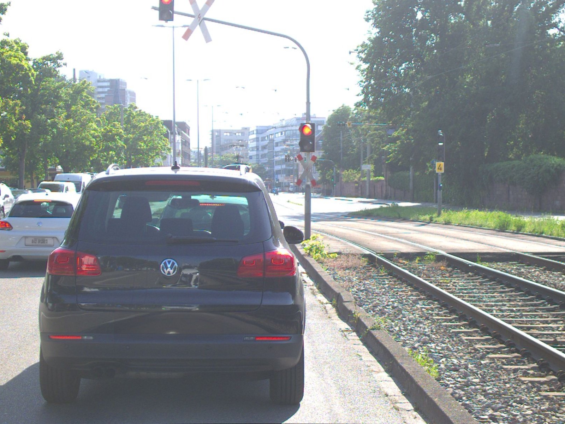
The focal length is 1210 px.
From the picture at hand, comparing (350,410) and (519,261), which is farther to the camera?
(519,261)

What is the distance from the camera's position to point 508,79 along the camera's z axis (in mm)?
70919

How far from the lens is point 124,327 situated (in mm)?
7602

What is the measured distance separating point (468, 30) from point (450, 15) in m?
1.41

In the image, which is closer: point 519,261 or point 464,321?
point 464,321

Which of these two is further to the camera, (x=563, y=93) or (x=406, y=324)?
(x=563, y=93)

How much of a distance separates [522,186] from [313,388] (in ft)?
183

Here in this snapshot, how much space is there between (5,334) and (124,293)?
5.16 metres

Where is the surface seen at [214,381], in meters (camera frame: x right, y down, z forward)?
(-0.49, 1.21, 8.69)

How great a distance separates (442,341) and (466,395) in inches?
138

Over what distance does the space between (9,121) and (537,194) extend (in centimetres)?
2727

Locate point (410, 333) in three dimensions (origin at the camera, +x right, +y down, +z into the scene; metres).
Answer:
(1.33, 1.26, 12.67)

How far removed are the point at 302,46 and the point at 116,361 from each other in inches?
1217

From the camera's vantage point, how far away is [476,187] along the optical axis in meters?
74.7

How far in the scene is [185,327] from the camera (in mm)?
7726

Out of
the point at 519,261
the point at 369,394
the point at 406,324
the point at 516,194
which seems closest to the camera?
the point at 369,394

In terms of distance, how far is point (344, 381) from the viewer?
9.73 m

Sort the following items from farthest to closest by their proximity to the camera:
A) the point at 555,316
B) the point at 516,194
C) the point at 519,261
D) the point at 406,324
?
the point at 516,194 > the point at 519,261 > the point at 555,316 > the point at 406,324

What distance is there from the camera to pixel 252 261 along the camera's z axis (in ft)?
25.1

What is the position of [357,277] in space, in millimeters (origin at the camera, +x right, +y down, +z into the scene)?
(1264, 1098, 20343)

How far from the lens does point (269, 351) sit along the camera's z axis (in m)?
7.70

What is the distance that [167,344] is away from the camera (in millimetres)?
7570

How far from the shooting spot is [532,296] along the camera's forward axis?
679 inches
